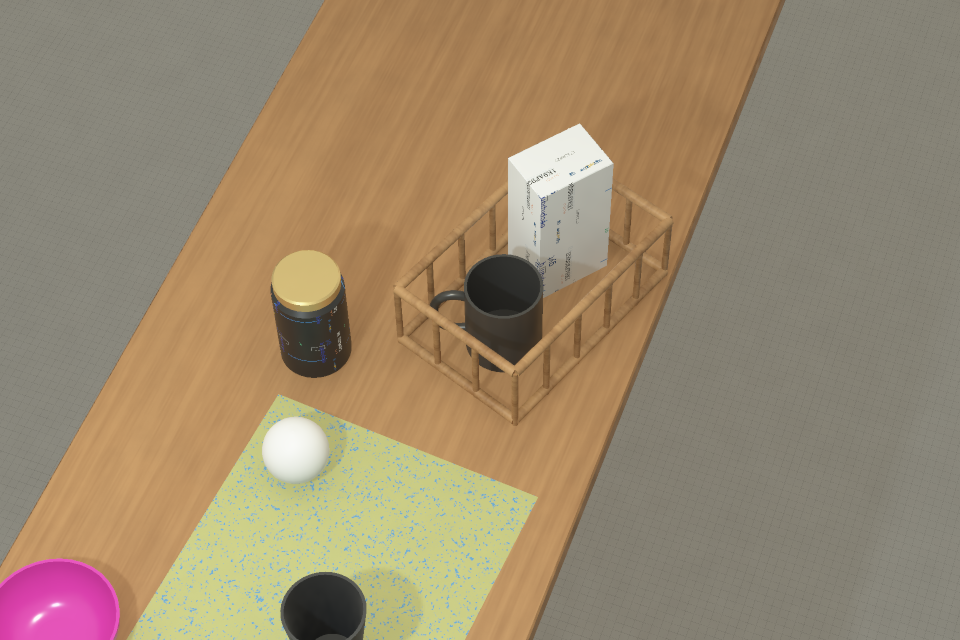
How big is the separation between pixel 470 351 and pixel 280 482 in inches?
9.54

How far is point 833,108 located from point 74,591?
1822 mm

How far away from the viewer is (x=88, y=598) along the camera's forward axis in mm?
1919

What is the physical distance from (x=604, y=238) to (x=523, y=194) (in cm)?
12.8

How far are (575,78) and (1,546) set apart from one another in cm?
115.3

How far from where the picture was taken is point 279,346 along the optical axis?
2.102m

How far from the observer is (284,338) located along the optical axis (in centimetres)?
203.2

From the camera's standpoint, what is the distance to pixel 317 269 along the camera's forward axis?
1993mm

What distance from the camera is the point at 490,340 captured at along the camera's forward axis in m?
2.035

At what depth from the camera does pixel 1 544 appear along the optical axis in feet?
9.462

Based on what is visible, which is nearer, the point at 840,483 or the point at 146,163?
the point at 840,483

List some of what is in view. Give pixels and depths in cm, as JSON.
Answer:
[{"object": "mug", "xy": [501, 296], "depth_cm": 210.1}, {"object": "box", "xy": [560, 207], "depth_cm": 201.9}]

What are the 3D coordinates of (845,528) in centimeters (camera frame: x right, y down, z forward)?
(52.5, 30.0, 288.1)

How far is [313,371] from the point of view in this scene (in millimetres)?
2062

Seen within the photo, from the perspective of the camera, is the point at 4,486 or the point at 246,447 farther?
the point at 4,486

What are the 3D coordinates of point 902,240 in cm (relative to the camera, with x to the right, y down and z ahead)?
(66.9, -12.6, 317.5)

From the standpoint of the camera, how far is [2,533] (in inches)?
113.95

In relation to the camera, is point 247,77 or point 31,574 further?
point 247,77
